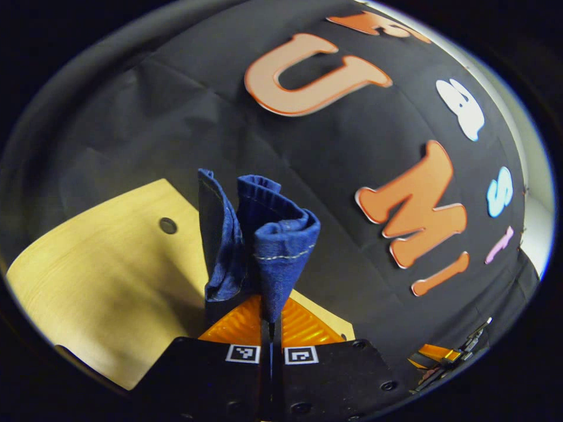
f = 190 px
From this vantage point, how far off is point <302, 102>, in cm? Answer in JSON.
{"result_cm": 35.7}
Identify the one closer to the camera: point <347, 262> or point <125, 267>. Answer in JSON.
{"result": "point <125, 267>"}
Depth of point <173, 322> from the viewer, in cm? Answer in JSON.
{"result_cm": 25.6}
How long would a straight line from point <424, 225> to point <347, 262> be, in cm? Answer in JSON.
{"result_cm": 27.8}
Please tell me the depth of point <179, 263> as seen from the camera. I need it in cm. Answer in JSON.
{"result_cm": 38.9}
